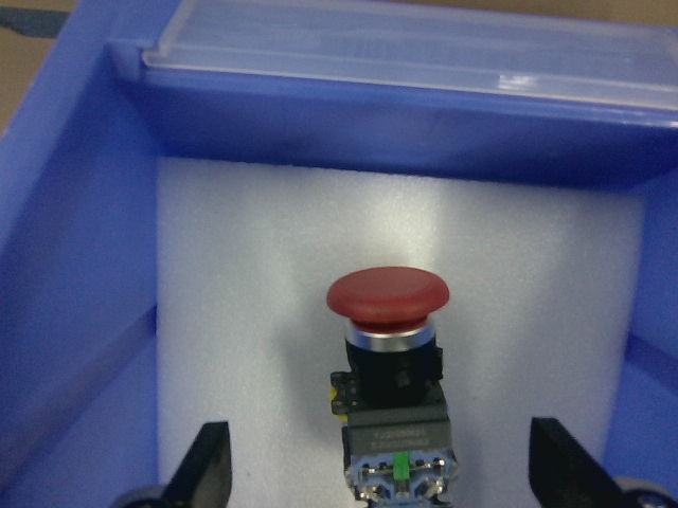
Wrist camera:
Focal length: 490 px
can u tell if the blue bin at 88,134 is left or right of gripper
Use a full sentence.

The blue bin at 88,134 is positioned to the gripper's left.

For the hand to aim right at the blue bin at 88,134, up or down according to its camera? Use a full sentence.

In the camera picture, the jaws need to travel toward the blue bin at 88,134 by going up.

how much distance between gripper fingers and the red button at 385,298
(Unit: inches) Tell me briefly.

Distance from the fingertips to the red button at 385,298: 1.8in.

